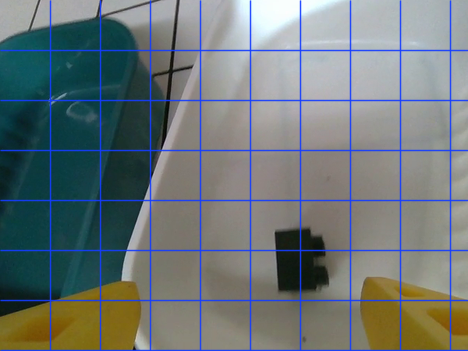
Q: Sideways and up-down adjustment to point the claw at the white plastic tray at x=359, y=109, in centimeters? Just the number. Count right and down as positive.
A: +7.8, -2.3
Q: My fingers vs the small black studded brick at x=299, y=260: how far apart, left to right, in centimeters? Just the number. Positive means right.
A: +2.7
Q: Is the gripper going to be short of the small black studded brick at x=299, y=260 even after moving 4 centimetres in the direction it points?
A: yes
